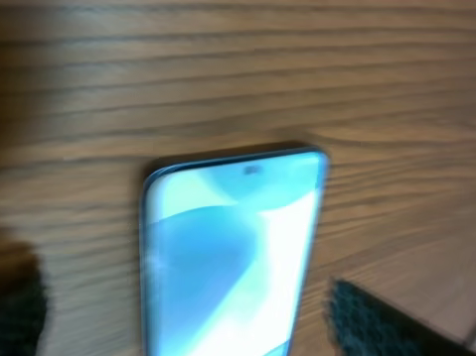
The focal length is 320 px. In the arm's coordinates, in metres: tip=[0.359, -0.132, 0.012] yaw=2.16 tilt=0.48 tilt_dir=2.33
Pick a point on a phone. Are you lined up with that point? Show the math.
Phone: pixel (229, 207)
Spot straight below the gripper: (168, 265)
Error right in the picture ≈ 0.022 m
Error up in the picture ≈ 0.017 m
Picture right, in the arm's axes = (cos(yaw), sin(yaw)) = (cos(2.16), sin(2.16)) = (-0.556, 0.831)
Picture up, in the arm's axes = (-sin(yaw), cos(yaw)) = (-0.831, -0.556)
Move = error right · picture right + error up · picture up = 0.022 · (-0.556, 0.831) + 0.017 · (-0.831, -0.556) = (-0.026, 0.009) m
New position = tip + move = (0.359, -0.132) + (-0.026, 0.009) = (0.333, -0.123) m
Distance to move = √((-0.026)² + 0.009²) = 0.028 m
Lined up (within 0.02 m)? 0.028 ≥ 0.02, so no
